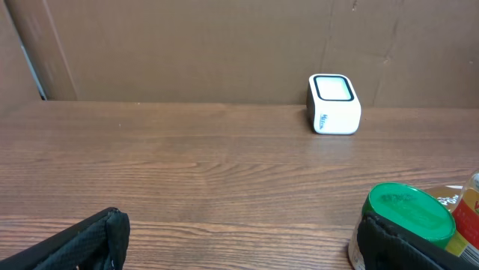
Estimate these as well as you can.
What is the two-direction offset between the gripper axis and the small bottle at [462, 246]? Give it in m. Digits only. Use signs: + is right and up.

+0.19, -0.10

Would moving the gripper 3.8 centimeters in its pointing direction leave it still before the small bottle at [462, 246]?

Yep.

